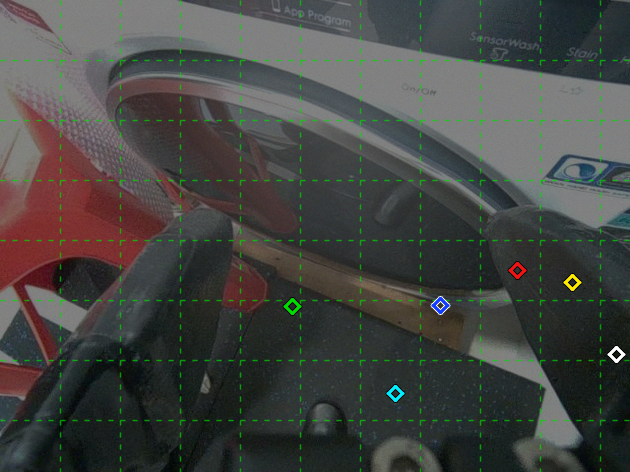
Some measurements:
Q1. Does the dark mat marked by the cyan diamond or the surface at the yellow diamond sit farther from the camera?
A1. The dark mat marked by the cyan diamond.

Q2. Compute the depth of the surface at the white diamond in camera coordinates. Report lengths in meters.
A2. Roughly 0.062 metres.

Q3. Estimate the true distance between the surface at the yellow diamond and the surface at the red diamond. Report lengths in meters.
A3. Roughly 0.019 metres.

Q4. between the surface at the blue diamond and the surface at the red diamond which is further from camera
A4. The surface at the blue diamond.

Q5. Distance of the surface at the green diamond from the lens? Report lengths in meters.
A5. Roughly 0.711 metres.

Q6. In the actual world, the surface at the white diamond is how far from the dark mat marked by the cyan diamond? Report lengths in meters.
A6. Roughly 0.634 metres.

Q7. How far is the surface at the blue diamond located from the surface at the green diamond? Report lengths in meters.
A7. Roughly 0.269 metres.

